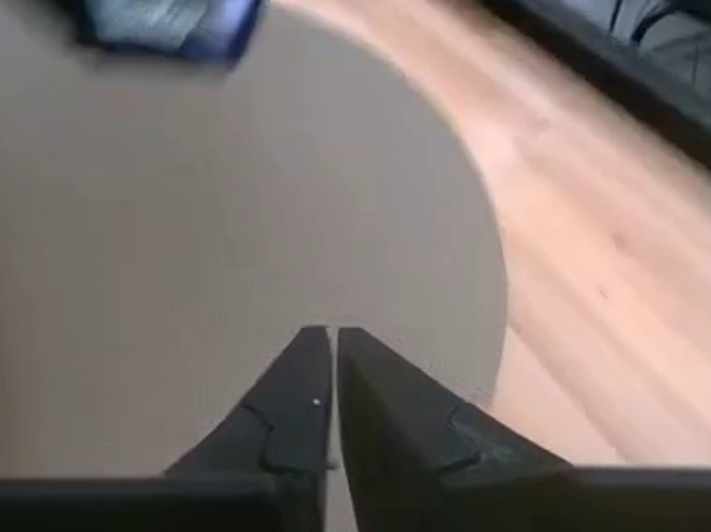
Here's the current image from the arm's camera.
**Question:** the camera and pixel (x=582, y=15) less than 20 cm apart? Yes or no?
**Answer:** No

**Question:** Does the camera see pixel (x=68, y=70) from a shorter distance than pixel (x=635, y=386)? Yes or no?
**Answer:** No

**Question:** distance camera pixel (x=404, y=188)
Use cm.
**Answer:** 26.0 cm

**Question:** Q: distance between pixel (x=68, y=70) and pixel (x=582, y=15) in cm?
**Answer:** 26.7 cm

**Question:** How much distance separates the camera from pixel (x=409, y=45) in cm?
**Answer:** 33.0 cm

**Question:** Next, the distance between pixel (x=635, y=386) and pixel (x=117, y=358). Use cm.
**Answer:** 17.2 cm

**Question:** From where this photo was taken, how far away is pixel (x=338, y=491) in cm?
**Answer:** 17.7 cm

